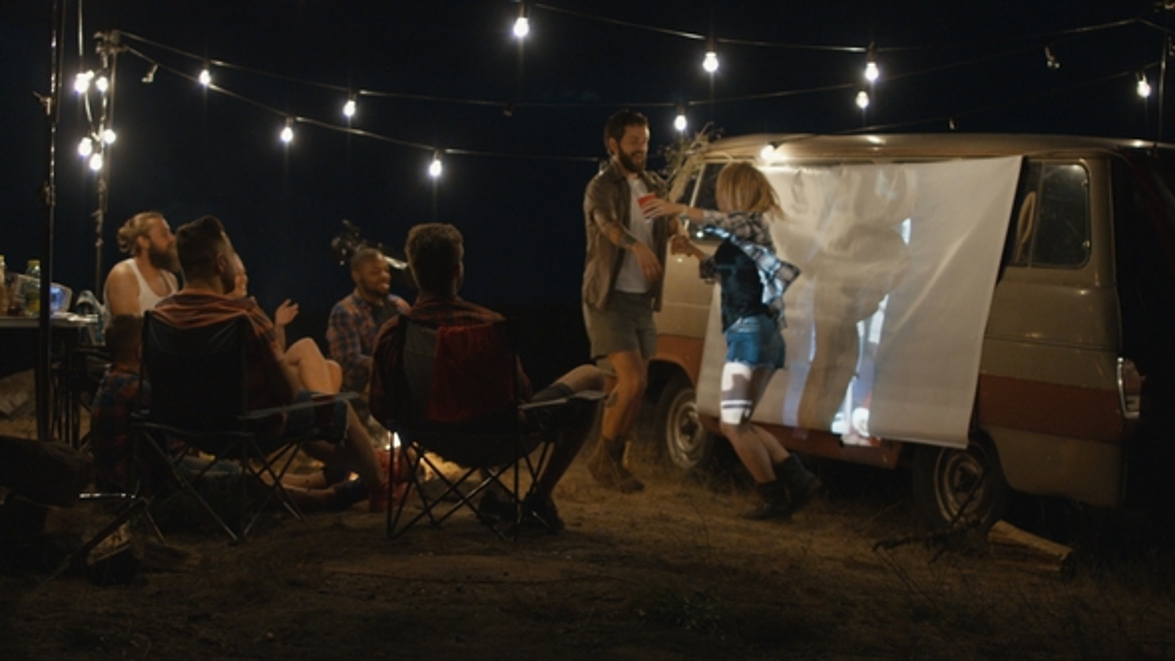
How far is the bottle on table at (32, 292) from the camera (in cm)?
754.3
